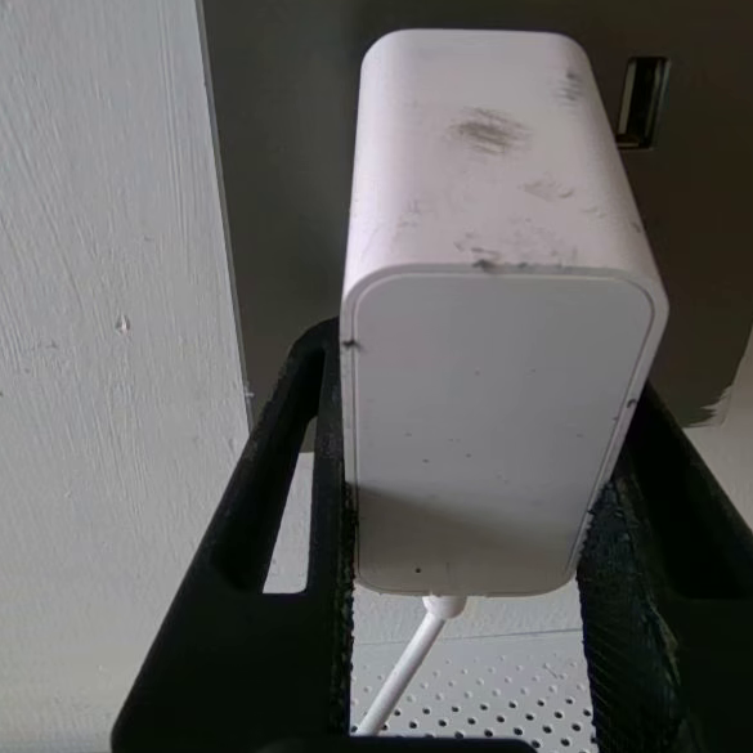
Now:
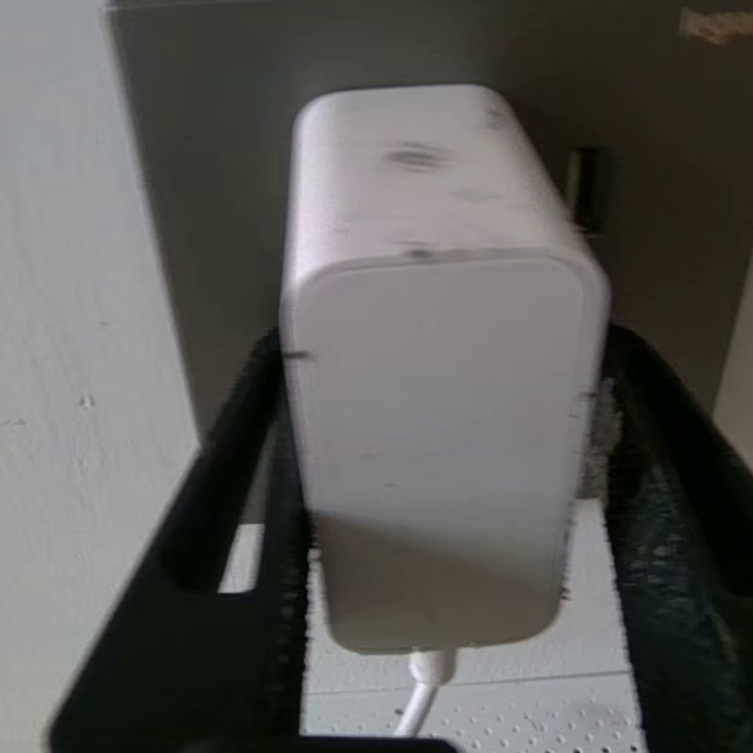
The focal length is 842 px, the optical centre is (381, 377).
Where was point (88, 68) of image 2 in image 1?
out of view
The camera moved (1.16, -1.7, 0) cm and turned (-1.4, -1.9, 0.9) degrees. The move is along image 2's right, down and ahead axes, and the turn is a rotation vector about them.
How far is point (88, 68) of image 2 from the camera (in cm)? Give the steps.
Match in image 1: out of view, so can't triangulate
Depth: about 11.4 cm
